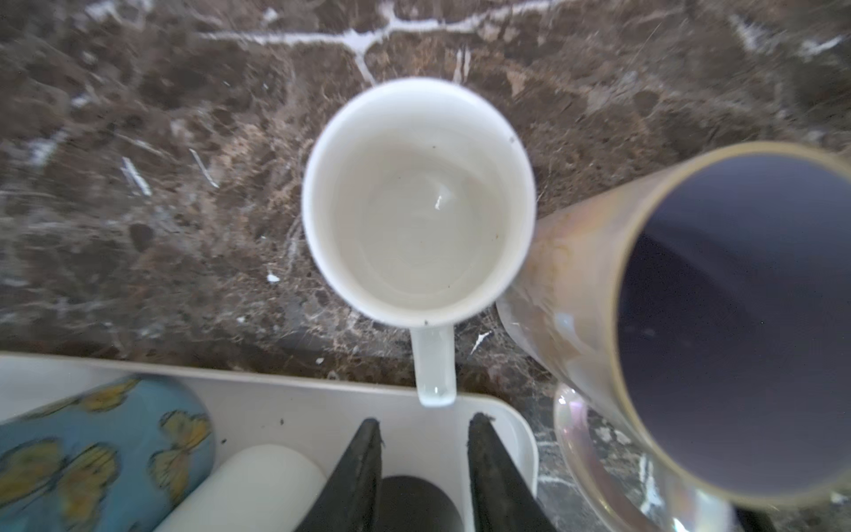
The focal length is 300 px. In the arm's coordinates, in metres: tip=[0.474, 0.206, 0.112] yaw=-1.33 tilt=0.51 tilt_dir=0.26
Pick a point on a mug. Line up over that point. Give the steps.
Mug: at (678, 296)
Spot straight below the gripper: (422, 403)
Gap right in the image ~ 0.122 m
Gap up in the image ~ 0.038 m
Image right, in the arm's axes = (cos(yaw), sin(yaw)) = (cos(-1.33), sin(-1.33)) = (0.238, -0.971)
Image up, in the arm's axes = (-sin(yaw), cos(yaw)) = (0.971, 0.238)
Move = gap right * image right + gap up * image up = 0.122 * (0.238, -0.971) + 0.038 * (0.971, 0.238) = (0.066, -0.109) m
New position = tip + move = (0.474, 0.206) + (0.066, -0.109) = (0.540, 0.097) m
Length of the move = sqrt(0.066**2 + (-0.109)**2) = 0.127 m
Lined up to begin with (within 0.02 m)? 0.127 >= 0.02, so no
